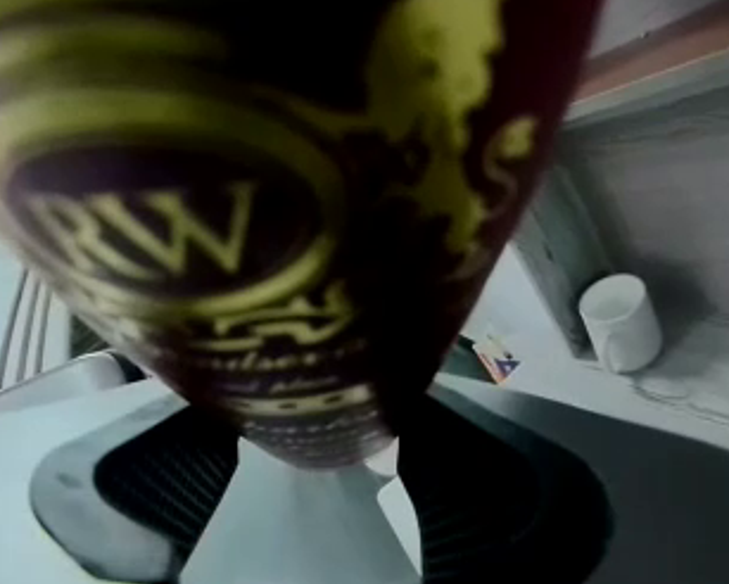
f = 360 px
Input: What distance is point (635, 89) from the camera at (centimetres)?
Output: Approximately 18.6 centimetres
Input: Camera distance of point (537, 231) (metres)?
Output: Approximately 0.434 metres
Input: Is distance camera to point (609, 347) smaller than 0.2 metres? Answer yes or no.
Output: No
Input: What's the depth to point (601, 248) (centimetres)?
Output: Approximately 48.1 centimetres
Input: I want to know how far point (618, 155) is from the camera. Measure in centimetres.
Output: Approximately 36.3 centimetres
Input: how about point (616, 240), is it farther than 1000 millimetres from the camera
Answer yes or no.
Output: No
